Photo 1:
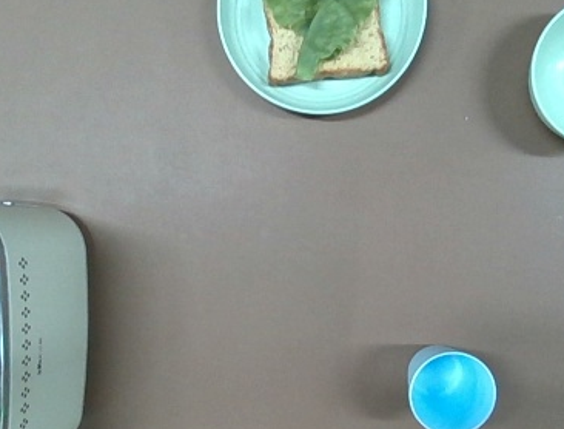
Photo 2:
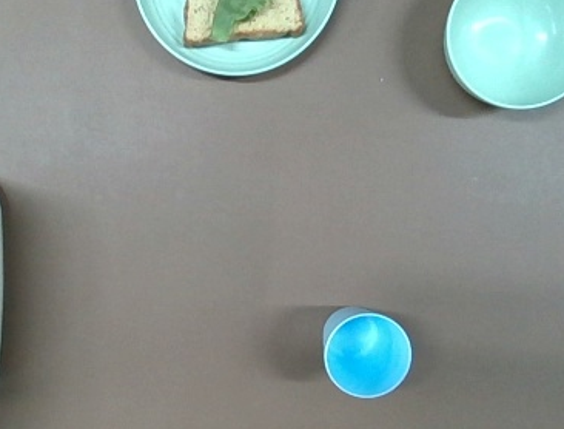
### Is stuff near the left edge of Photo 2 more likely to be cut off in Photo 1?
no

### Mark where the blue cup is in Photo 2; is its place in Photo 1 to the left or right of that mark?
right

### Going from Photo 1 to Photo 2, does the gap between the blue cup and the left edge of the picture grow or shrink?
shrink

